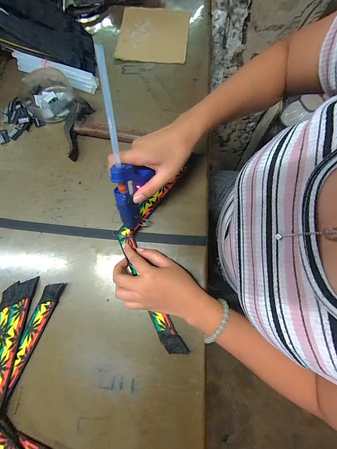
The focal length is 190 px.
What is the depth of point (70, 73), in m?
0.386
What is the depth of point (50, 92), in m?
0.371
